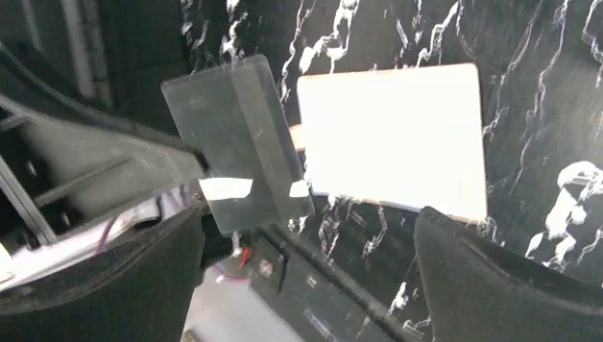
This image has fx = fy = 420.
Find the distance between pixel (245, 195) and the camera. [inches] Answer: Looks like 8.3 in.
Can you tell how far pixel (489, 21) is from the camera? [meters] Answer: Around 0.232 m.
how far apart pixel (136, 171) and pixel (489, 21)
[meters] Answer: Straight line: 0.210 m.
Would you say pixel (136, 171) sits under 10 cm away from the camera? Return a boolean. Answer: false
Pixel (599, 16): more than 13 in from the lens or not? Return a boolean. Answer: false
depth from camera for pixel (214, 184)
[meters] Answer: 0.214 m or so.
